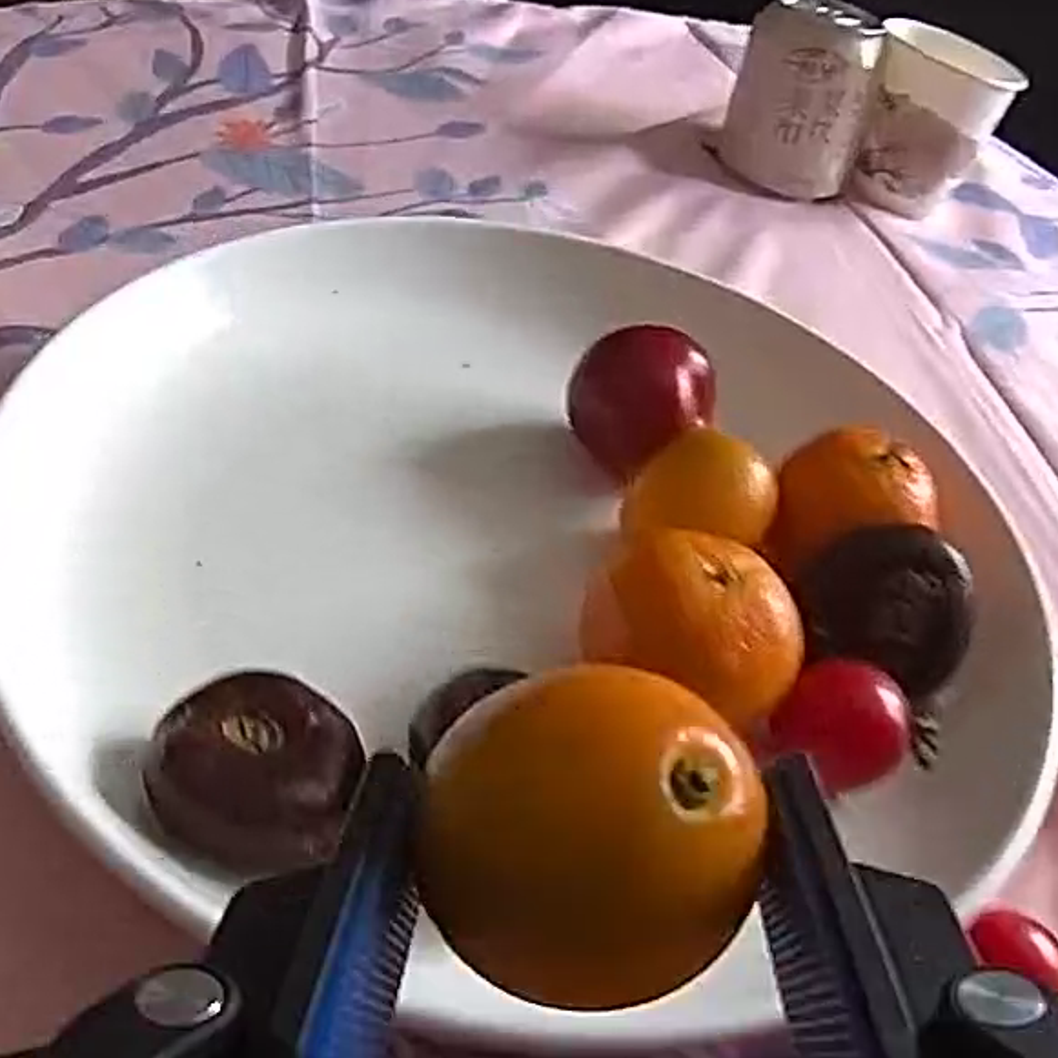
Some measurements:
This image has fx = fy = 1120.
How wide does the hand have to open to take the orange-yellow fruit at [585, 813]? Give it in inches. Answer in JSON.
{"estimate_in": 1.3}
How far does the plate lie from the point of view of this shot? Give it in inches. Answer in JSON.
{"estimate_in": 11.4}
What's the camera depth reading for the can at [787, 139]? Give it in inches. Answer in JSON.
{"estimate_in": 19.3}
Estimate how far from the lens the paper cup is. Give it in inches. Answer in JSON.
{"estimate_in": 18.9}
